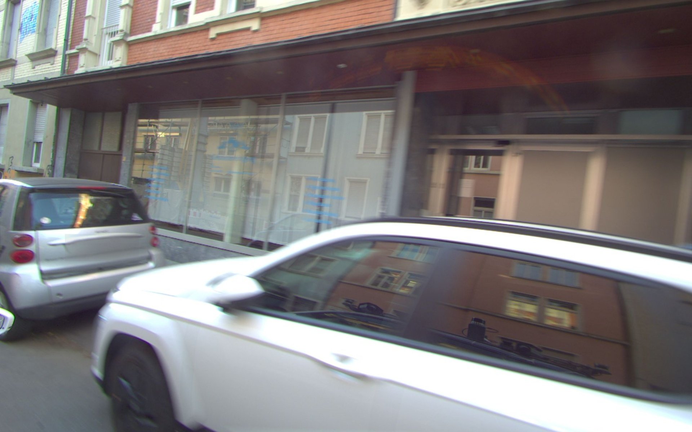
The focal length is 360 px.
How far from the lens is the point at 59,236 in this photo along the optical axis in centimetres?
356

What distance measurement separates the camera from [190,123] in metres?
8.25

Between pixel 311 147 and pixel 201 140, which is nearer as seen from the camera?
pixel 311 147

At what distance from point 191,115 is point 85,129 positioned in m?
4.49

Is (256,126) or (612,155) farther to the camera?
(256,126)

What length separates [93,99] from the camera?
846cm

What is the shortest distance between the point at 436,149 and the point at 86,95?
26.1 ft

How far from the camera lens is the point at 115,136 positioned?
31.3ft

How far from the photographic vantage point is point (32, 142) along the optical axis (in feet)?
38.1

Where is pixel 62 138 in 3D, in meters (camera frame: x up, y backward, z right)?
(2.40, -10.20, -8.18)

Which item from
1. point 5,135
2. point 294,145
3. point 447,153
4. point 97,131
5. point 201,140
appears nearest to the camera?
point 447,153

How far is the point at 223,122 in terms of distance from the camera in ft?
25.5

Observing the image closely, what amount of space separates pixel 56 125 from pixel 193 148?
6160 millimetres

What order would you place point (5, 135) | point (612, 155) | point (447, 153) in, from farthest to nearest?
point (5, 135)
point (447, 153)
point (612, 155)

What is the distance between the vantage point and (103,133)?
9.76 m

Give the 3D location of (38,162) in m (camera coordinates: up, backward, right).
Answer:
(2.00, -11.74, -10.20)

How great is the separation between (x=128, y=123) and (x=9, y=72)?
805cm

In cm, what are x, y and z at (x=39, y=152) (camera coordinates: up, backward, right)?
(233, -1175, -1017)

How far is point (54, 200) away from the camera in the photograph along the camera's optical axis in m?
3.59

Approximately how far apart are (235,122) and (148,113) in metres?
3.03

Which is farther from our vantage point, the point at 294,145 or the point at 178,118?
the point at 178,118

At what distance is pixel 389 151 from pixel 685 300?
14.2 ft

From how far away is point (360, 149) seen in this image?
609 centimetres
